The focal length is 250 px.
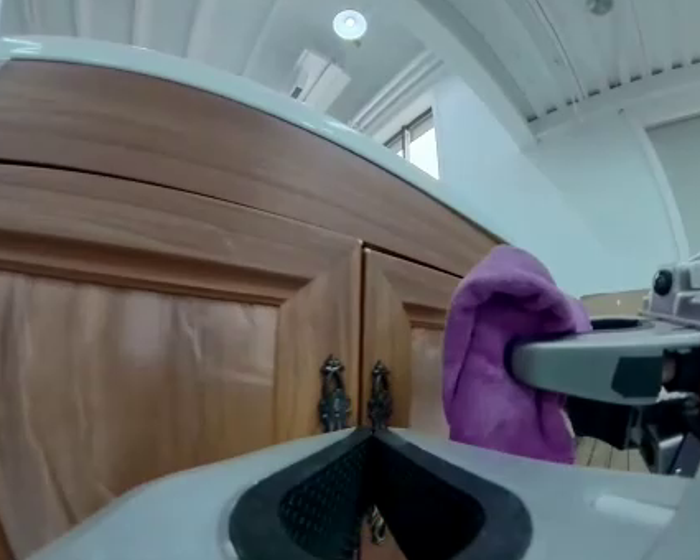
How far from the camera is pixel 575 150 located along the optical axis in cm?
177.9

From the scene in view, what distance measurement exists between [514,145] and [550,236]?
47.51 inches

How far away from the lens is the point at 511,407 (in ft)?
0.362

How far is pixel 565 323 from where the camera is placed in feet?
0.326

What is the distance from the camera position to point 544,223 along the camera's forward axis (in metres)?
2.005

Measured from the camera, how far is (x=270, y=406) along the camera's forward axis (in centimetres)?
12.6

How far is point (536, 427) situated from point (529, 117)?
11.024ft

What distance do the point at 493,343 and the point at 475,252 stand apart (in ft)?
0.581

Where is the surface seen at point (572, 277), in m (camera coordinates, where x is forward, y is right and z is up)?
(1.712, 1.930, 0.071)

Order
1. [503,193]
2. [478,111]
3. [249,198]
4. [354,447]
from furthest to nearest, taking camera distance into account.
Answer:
[478,111] → [503,193] → [249,198] → [354,447]

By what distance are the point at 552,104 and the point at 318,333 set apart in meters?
3.334

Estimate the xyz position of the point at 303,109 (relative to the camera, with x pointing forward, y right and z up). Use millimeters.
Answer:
(168, -35, 126)

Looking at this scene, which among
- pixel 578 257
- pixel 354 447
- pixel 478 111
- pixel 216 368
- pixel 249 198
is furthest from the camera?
pixel 478 111

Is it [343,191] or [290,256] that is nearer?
[290,256]

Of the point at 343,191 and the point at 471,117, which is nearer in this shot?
the point at 343,191

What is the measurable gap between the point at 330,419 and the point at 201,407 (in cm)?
7.1

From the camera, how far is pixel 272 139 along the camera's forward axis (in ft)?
0.495

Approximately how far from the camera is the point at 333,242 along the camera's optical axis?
162 mm

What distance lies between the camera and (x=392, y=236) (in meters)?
0.194

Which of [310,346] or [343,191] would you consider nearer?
[310,346]

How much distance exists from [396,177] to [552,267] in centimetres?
245.3

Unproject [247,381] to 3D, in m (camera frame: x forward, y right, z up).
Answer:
(0.123, -0.056, -0.053)

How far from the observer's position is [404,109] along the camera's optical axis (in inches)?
166.30
